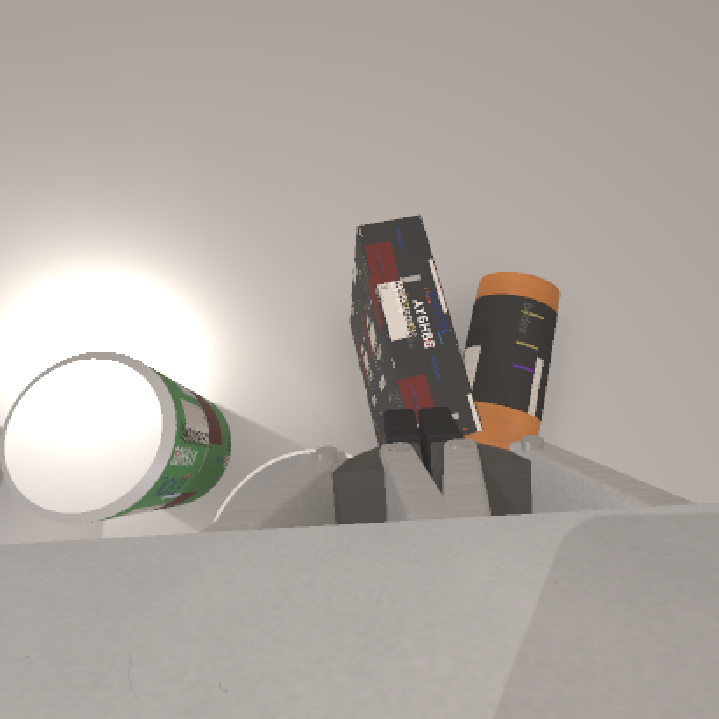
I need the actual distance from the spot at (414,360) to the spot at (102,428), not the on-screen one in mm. 124mm
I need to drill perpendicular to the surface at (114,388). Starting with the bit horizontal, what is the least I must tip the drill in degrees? 90°
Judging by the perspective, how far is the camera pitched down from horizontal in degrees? 78°
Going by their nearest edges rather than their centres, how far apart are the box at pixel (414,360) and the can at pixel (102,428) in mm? 86mm
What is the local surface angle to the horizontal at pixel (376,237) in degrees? 0°
